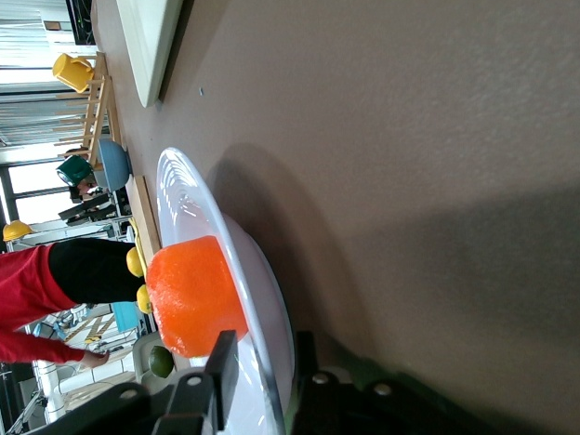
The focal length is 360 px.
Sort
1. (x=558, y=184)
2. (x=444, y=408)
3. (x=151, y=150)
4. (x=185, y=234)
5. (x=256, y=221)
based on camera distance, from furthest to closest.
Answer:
(x=151, y=150) → (x=185, y=234) → (x=256, y=221) → (x=444, y=408) → (x=558, y=184)

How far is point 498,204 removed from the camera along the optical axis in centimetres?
7.6

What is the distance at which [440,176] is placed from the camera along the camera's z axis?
0.089 metres

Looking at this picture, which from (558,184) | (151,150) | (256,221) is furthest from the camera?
(151,150)

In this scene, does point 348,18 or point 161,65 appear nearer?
point 348,18

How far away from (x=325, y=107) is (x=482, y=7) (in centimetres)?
5.9

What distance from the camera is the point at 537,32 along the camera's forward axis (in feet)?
0.209

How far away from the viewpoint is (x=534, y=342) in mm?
76

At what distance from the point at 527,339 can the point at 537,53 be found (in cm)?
5.8

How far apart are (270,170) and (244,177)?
3.5 centimetres

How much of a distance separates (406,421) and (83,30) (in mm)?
1295

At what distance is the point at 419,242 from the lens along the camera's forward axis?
0.325ft

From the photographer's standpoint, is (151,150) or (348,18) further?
(151,150)

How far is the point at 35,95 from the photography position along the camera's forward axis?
112.9 cm

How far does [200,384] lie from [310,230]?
7.1cm

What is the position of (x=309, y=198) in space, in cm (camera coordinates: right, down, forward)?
(0.8, -0.8, 14.7)

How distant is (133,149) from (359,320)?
2.356 ft

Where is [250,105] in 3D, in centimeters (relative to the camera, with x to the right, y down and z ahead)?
(-2.0, -5.6, 18.0)

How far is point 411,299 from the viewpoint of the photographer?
0.106m

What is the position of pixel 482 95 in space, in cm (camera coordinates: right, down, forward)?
(4.0, -2.6, 7.5)

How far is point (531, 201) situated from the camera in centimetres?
7.1

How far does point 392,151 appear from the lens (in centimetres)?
10.1

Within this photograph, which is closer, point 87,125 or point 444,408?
point 444,408
